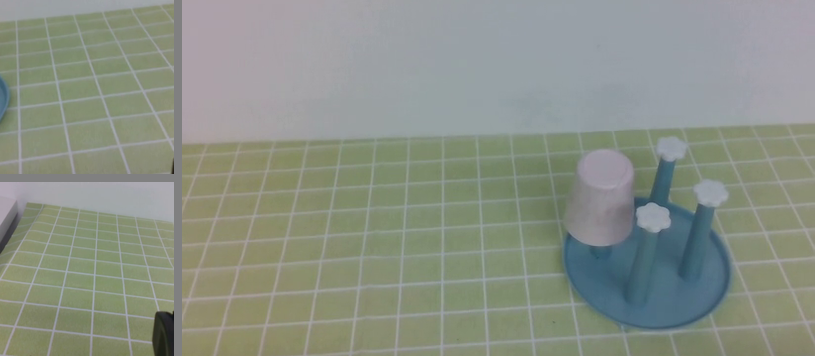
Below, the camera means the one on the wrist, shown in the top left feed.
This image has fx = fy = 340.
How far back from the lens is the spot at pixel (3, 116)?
38.0cm
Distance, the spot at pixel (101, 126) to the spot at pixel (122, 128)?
2.2cm
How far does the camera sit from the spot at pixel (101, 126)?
37.9cm
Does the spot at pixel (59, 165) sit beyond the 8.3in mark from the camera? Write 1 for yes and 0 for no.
1
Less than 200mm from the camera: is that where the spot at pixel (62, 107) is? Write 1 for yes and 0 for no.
0
